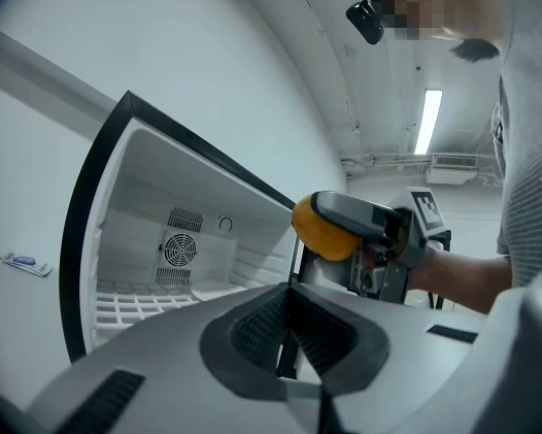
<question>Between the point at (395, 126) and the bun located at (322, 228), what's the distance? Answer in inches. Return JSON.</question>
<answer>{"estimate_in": 109.4}</answer>
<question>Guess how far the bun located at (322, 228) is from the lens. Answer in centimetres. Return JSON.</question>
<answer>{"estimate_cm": 15.5}</answer>
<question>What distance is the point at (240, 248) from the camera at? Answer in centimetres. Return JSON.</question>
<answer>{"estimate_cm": 48.1}</answer>
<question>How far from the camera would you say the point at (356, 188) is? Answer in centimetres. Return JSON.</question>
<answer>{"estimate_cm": 311.8}</answer>
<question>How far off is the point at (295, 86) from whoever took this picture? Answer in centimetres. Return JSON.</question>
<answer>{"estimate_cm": 135.6}</answer>
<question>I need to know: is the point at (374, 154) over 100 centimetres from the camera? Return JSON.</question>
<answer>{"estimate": true}</answer>
